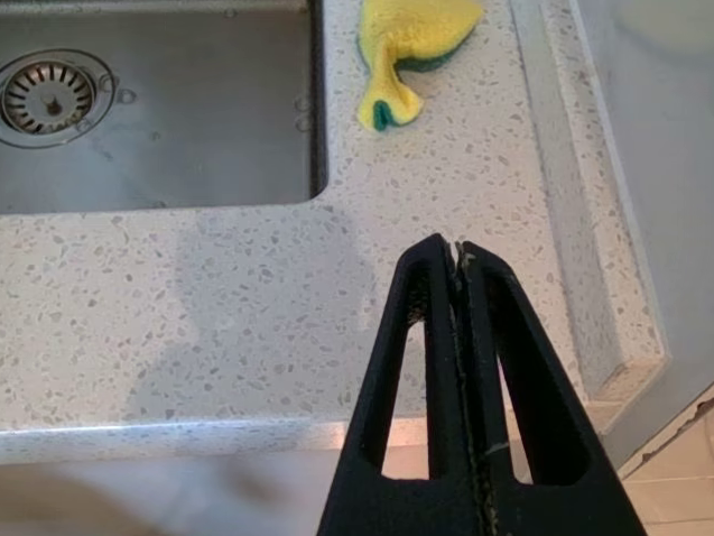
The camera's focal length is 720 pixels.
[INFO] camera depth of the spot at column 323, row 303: 30.5cm.
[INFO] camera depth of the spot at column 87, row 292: 30.7cm.
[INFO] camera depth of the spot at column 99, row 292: 30.7cm.
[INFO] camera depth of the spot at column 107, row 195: 60.7cm.
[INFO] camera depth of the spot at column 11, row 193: 61.0cm.
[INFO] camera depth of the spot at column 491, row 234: 32.5cm.
